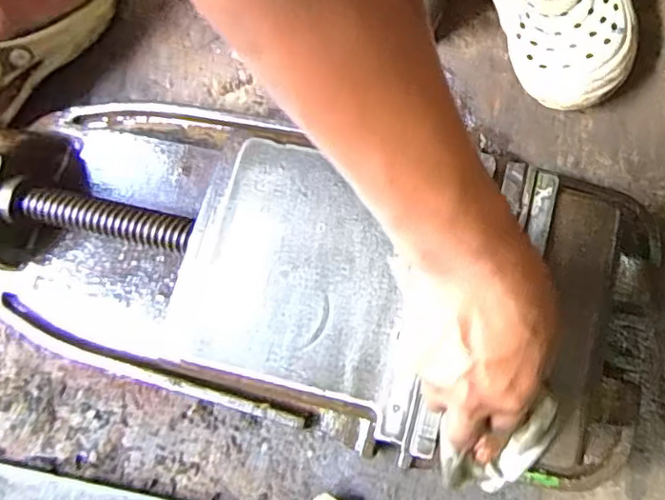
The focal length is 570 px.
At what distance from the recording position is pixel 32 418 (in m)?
0.631

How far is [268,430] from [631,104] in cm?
44.5

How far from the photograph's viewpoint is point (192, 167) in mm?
505

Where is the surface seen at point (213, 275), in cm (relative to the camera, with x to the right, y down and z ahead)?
(-7.8, 1.5, 43.5)

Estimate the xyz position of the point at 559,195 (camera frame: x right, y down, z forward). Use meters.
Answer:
(0.156, -0.036, 0.370)

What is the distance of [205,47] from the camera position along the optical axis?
619mm

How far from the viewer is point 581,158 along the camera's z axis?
494mm

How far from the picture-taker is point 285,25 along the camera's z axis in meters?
0.195

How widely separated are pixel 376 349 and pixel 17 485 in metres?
0.395

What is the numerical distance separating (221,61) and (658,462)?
55.7 cm

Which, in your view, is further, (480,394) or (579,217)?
(579,217)

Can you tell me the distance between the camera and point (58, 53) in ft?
2.039

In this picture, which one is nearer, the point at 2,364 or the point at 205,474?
the point at 205,474

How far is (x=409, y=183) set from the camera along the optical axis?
241 mm

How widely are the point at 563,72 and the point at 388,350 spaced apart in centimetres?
28.2

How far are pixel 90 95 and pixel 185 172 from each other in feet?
0.695

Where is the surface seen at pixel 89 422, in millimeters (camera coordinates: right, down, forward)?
(-211, 151, 608)

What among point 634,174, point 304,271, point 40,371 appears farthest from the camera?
point 40,371

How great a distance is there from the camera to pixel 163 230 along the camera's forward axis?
1.673ft

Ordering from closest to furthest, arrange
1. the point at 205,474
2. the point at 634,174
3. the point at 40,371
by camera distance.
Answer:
the point at 634,174, the point at 205,474, the point at 40,371

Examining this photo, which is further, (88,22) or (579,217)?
(88,22)

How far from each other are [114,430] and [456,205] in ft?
1.525

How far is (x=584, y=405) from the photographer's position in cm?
35.8
